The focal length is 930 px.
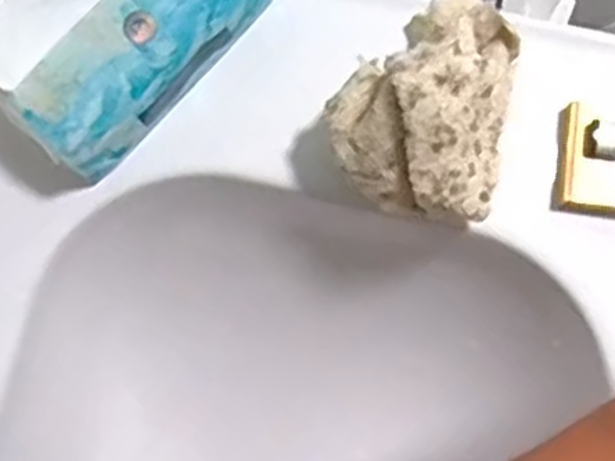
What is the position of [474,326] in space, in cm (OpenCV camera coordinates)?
(9.5, 5.4, 52.9)

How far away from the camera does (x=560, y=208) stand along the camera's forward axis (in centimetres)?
49.1

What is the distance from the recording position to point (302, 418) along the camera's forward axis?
1.890 feet

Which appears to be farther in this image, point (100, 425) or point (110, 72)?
point (100, 425)

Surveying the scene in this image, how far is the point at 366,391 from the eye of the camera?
0.567 meters

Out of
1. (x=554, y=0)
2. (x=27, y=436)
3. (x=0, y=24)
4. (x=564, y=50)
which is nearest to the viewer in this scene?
(x=0, y=24)

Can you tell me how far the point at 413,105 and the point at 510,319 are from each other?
0.155 metres

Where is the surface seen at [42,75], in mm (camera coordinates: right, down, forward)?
(-129, -76, 454)

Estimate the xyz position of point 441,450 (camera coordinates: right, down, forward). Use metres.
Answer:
(0.081, 0.133, 0.569)

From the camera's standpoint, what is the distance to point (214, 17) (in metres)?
0.468

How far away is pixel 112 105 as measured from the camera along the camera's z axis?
1.495ft

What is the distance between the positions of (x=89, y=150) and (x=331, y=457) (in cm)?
24.8

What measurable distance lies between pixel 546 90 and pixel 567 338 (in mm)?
135

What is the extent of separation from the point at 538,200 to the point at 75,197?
0.250 metres

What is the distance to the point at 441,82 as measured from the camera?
0.425 metres

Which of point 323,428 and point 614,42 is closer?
point 614,42

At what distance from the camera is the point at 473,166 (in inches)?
18.19

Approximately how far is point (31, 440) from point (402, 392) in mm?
221

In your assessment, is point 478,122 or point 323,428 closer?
point 478,122

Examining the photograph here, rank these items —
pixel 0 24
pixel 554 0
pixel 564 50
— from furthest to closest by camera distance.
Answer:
pixel 554 0, pixel 564 50, pixel 0 24

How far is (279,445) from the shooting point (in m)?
0.581

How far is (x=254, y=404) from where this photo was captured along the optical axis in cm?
57.4

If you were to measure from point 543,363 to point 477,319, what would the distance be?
0.044m
